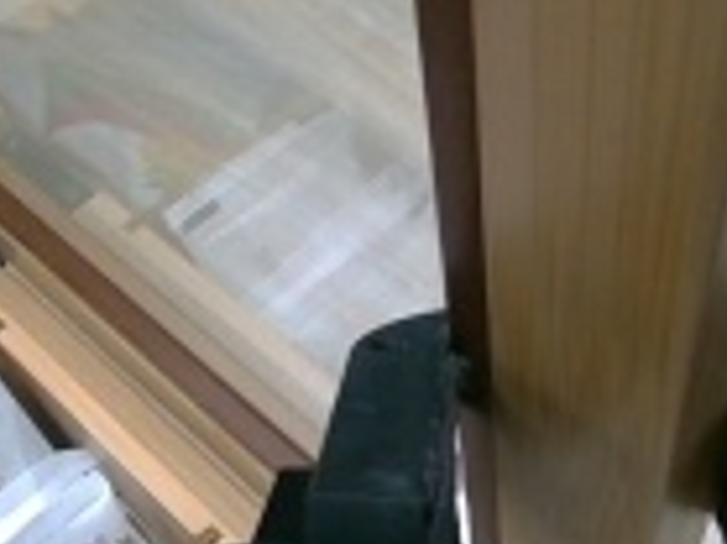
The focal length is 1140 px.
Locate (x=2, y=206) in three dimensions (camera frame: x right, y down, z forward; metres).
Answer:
(-0.077, -0.014, 0.257)

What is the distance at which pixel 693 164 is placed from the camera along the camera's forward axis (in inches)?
2.58

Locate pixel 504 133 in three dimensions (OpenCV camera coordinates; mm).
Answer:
(10, -9, 76)

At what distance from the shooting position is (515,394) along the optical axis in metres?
0.094

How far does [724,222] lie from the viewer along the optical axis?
68mm

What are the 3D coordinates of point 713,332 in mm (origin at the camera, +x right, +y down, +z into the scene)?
(24, 4, 76)

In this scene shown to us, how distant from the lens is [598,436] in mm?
89

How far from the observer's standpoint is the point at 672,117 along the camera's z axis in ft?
0.212

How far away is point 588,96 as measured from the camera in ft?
0.224

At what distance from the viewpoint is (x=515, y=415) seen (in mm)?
96

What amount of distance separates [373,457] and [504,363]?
20 mm

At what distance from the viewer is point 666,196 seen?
2.68 inches

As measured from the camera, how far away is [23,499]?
0.781 ft
